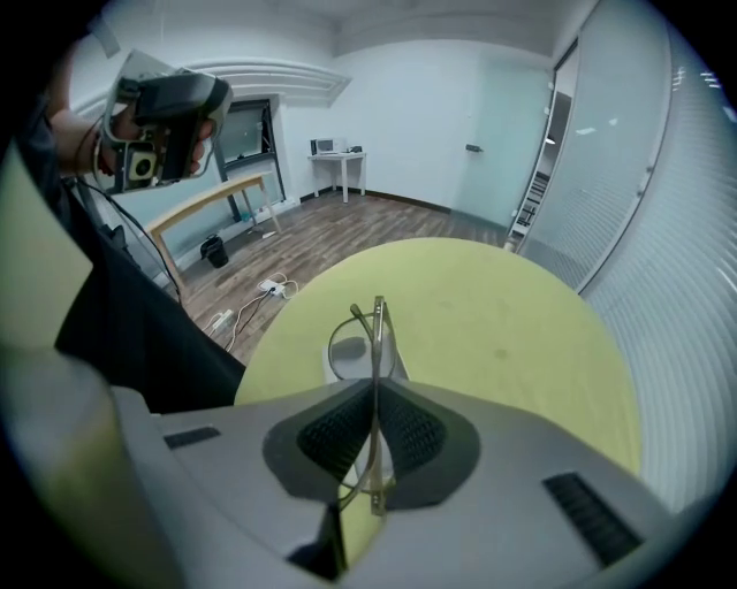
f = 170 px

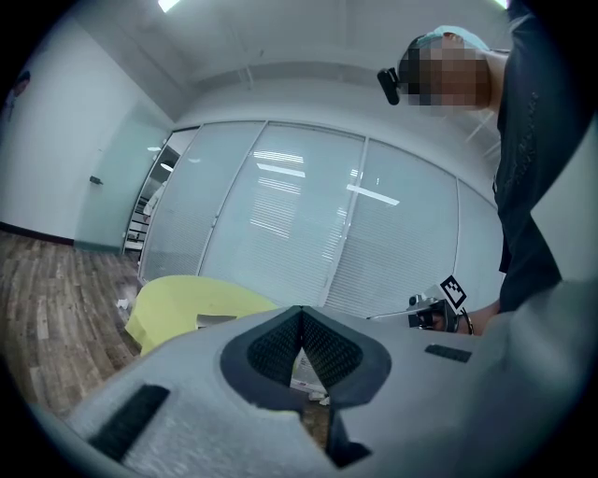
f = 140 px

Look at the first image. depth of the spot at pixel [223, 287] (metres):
1.32
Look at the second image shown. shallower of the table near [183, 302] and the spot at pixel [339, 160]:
table near [183, 302]
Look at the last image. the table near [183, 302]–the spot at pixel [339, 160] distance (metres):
1.50
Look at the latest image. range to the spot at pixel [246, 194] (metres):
1.19
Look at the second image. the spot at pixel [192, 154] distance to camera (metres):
1.39
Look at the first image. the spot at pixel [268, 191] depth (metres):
2.35
